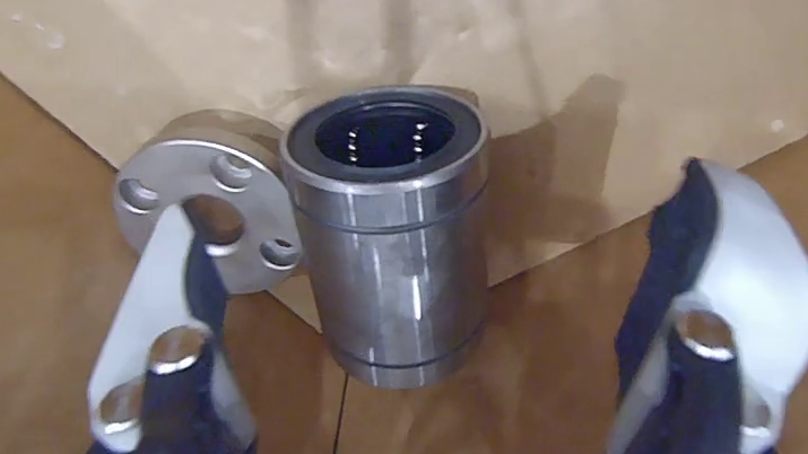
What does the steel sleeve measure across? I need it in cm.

Approx. 4.3 cm

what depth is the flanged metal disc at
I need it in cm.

Approx. 15.4 cm

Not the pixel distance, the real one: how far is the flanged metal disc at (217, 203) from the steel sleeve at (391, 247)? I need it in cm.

Approx. 6.4 cm

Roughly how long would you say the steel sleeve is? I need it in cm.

Approx. 7.9 cm

